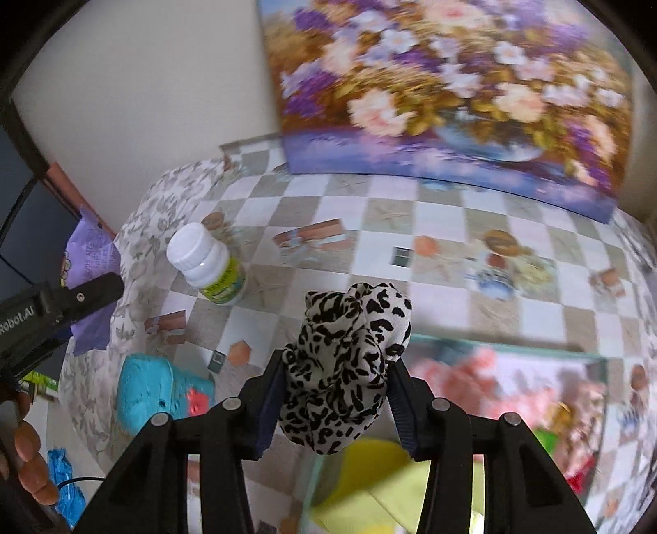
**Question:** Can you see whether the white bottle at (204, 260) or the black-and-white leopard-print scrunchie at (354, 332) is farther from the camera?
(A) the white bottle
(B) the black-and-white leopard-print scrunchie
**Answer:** (A) the white bottle

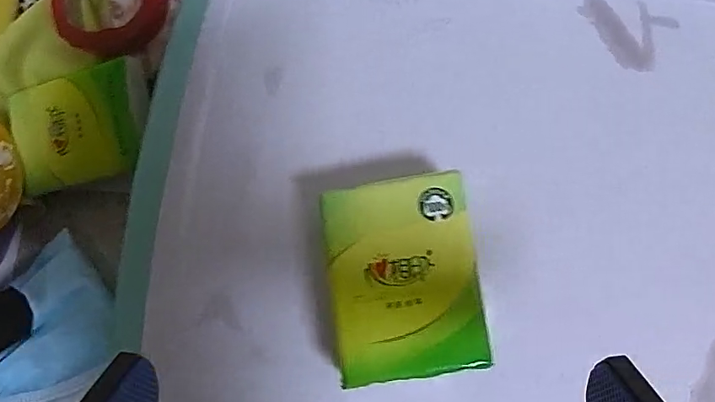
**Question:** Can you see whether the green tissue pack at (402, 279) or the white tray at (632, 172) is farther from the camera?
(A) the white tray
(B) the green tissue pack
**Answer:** (A) the white tray

